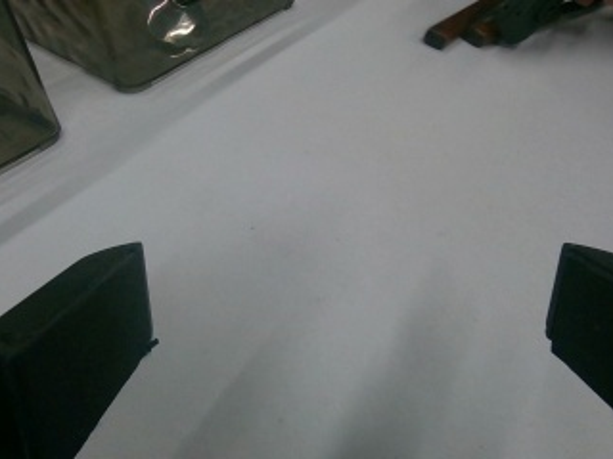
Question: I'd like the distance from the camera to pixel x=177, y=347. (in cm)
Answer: About 13.2 cm

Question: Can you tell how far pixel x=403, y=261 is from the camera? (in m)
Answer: About 0.162 m

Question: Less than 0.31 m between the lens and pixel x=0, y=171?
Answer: Yes

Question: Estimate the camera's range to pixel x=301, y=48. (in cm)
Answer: About 25.3 cm

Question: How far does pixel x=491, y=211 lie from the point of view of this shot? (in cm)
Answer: About 18.3 cm

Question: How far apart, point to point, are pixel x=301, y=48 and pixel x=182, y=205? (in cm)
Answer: About 14.0 cm

